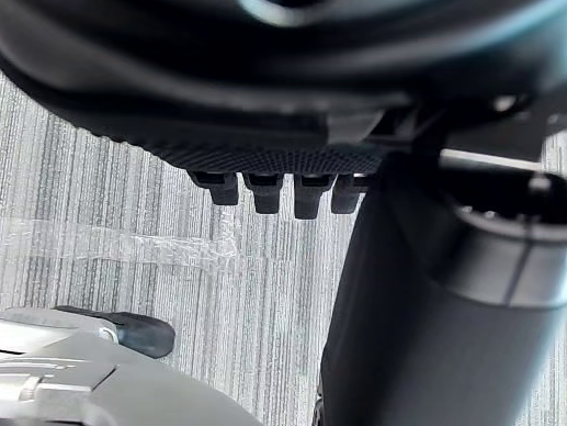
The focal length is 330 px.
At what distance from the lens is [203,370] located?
0.567 meters

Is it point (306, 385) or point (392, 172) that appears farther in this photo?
point (306, 385)

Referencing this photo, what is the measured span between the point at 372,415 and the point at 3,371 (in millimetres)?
126

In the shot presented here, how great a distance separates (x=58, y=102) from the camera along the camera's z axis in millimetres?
52

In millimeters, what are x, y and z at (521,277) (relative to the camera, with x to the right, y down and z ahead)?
(30, 8, 39)

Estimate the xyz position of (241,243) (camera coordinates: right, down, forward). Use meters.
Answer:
(-0.082, 0.061, 0.632)

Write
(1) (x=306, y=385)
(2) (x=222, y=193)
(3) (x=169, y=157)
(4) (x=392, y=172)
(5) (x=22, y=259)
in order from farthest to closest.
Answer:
1. (1) (x=306, y=385)
2. (5) (x=22, y=259)
3. (2) (x=222, y=193)
4. (3) (x=169, y=157)
5. (4) (x=392, y=172)

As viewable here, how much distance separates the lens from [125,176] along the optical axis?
59.0cm

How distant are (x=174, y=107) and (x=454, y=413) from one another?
64mm

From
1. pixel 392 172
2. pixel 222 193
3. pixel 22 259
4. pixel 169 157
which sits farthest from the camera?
pixel 22 259

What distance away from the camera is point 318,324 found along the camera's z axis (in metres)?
0.652

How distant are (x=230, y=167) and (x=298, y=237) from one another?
58.9 cm

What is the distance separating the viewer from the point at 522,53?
0.043 metres

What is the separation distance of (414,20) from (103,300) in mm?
614

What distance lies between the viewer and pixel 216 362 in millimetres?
576

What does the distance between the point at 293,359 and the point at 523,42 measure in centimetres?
66.1

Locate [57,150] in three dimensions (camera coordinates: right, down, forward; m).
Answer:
(-0.374, -0.100, 0.563)

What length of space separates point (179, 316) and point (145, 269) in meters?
0.102

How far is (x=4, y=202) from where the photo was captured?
1.722ft

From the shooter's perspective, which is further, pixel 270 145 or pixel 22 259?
pixel 22 259

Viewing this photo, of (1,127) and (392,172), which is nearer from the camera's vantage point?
(392,172)

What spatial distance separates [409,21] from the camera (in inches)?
1.64

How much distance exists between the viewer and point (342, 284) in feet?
0.213
